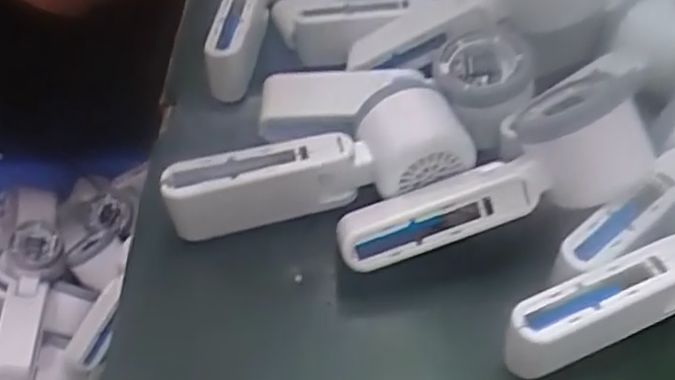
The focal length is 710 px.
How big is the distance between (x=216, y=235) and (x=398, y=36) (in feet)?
0.577

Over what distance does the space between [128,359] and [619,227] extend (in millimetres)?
250

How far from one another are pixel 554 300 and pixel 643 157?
0.098 m

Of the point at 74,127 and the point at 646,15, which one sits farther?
the point at 74,127

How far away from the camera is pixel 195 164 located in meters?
0.382

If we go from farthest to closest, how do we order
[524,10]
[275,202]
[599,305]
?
[524,10] → [275,202] → [599,305]

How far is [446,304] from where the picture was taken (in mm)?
357

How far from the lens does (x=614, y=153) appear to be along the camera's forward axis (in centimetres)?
35.7

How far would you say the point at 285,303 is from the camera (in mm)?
377

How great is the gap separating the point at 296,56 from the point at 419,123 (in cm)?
18.3

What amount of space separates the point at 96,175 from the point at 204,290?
520 millimetres

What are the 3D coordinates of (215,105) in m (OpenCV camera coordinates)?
(-0.082, -0.056, 0.474)

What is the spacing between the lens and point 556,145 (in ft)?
1.161

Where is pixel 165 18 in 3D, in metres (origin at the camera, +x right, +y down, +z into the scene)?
(-0.162, -0.163, 0.675)

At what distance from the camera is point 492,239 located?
36.2 centimetres

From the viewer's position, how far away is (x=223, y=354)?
35.2 cm

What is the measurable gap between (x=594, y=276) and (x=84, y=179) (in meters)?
0.680

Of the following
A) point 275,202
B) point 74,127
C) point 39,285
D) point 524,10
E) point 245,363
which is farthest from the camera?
point 74,127

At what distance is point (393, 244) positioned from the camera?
13.84 inches

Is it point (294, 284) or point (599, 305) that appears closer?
point (599, 305)

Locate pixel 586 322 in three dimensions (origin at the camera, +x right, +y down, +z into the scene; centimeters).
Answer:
(11.1, 5.9, 31.2)

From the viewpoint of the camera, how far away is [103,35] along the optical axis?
2.414 feet

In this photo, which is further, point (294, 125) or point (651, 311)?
point (294, 125)
